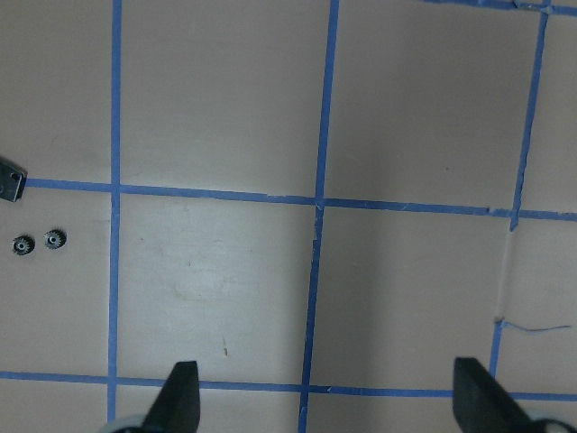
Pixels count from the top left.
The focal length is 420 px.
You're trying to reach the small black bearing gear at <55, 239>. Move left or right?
left
